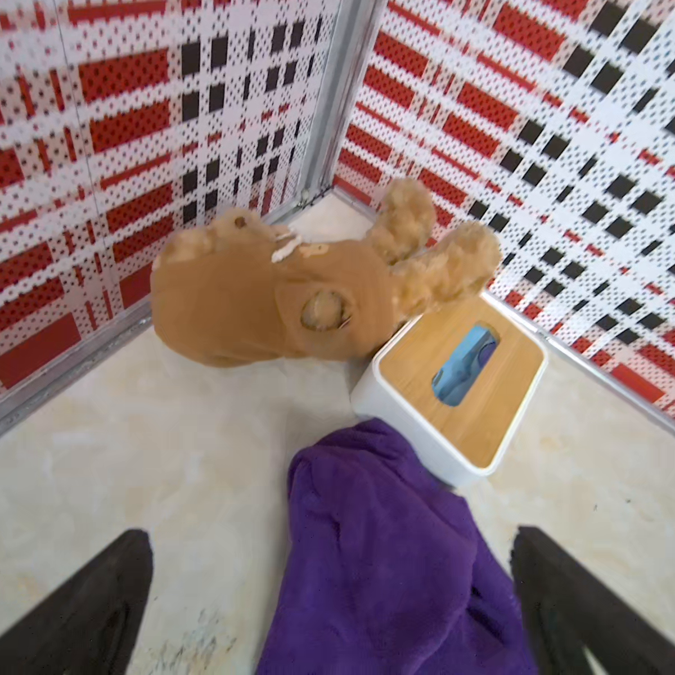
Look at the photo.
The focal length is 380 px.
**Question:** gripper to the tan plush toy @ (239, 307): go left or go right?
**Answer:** Going by the photo, left.

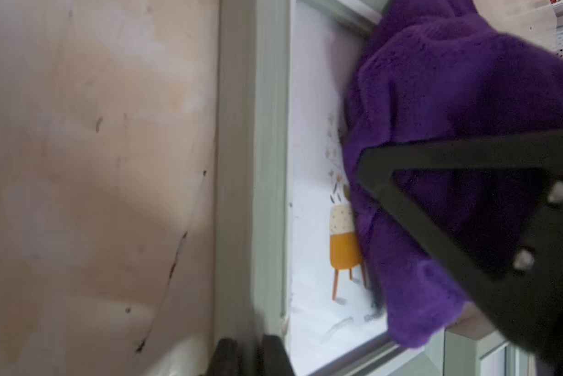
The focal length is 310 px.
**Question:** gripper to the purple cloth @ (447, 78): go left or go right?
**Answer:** Going by the photo, right.

